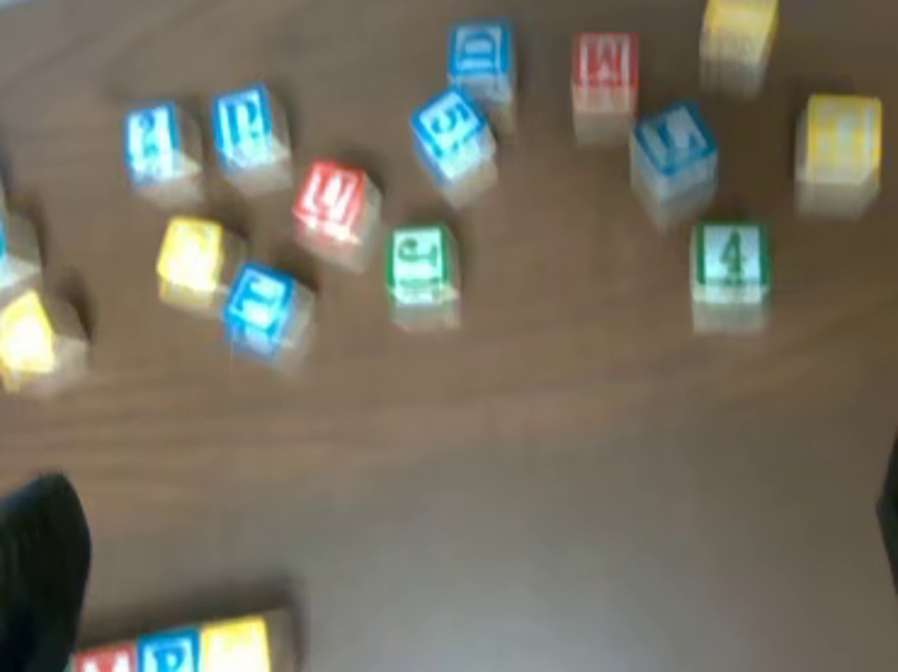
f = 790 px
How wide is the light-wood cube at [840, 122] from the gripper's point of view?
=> Approx. 0.034m.
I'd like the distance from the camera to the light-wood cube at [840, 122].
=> Approx. 0.348m.
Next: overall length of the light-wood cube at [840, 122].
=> Approx. 0.056m.
